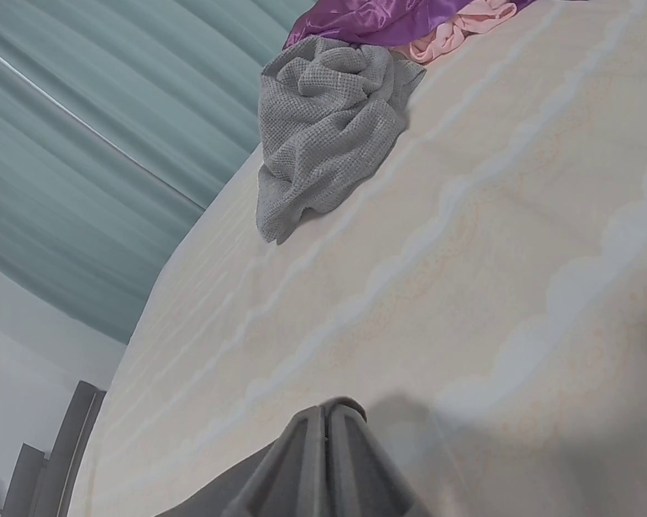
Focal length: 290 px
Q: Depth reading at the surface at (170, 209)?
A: 5.0 ft
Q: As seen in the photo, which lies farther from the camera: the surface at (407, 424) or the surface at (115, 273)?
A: The surface at (115, 273)
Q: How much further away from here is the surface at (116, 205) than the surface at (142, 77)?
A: 1.2 ft
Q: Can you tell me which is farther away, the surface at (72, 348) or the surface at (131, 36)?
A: The surface at (72, 348)
